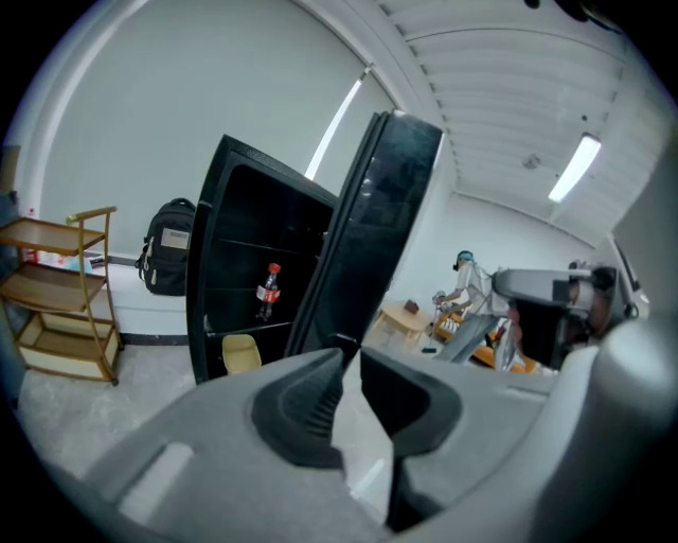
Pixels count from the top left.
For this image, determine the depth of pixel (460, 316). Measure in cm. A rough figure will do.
257
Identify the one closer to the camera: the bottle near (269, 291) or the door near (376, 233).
door
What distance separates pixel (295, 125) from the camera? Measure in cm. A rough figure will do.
86
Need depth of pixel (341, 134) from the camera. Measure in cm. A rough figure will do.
110
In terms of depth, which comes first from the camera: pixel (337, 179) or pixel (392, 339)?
pixel (337, 179)
